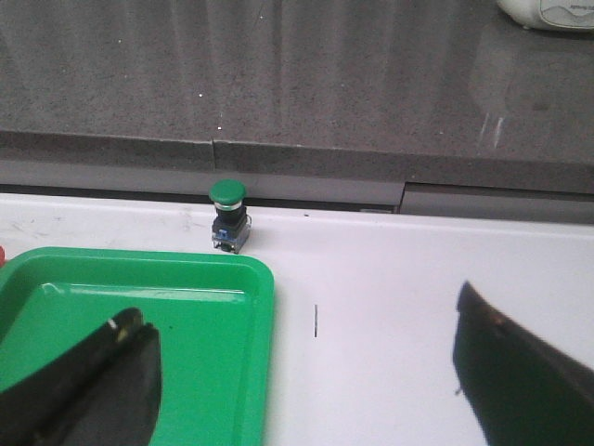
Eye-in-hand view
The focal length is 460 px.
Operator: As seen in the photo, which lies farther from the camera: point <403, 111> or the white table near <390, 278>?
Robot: My answer is point <403, 111>.
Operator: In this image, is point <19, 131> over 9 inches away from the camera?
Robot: yes
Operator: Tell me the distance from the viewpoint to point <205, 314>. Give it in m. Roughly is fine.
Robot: It's 0.44 metres away.
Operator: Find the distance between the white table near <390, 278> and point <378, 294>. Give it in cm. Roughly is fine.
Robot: 3 centimetres
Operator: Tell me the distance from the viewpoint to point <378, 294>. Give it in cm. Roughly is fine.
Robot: 47 centimetres, roughly.
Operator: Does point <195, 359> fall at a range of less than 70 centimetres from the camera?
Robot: yes
